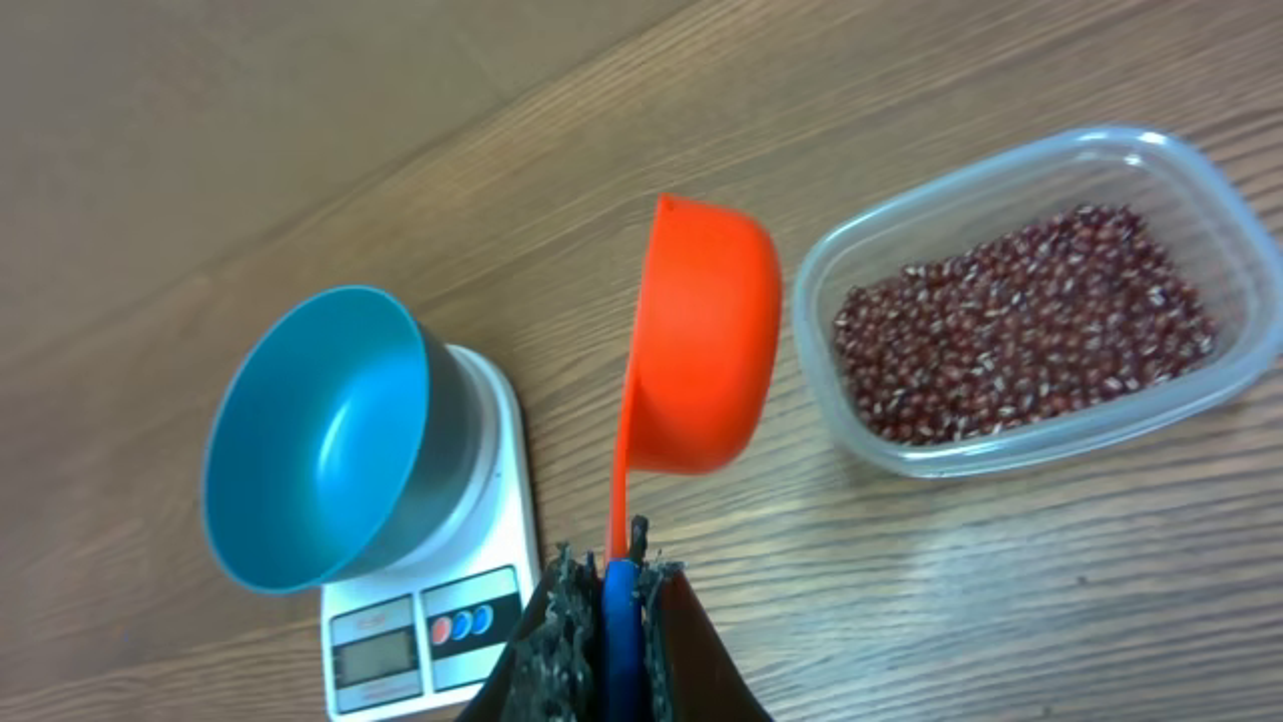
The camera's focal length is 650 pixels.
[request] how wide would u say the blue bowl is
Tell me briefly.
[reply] Roughly 17 centimeters.
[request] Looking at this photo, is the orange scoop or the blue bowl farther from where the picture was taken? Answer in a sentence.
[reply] The blue bowl lies farther out.
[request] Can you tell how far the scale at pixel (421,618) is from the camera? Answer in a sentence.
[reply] I'd estimate 37 centimeters.
